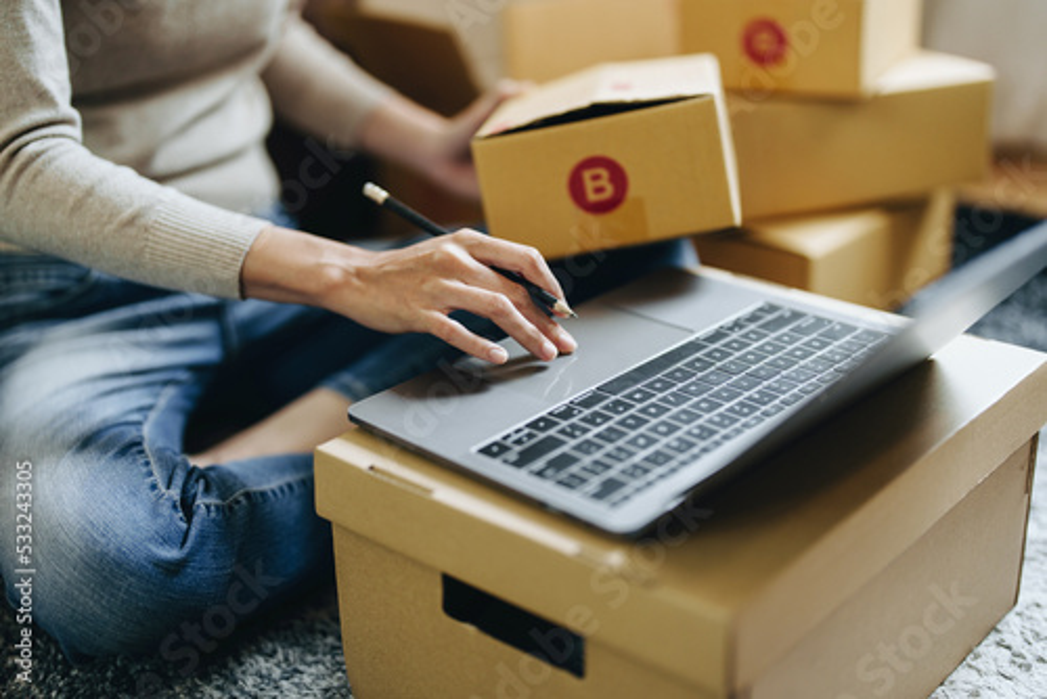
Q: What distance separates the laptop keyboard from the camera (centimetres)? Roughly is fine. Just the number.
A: 98
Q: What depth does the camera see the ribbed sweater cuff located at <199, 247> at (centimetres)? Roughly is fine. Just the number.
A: 109
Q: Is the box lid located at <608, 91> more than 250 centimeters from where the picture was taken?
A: No.
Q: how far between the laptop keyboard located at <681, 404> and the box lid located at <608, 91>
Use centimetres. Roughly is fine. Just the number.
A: 30
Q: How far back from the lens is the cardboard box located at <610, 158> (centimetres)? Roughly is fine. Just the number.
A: 114
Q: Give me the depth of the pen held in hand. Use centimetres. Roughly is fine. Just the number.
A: 112
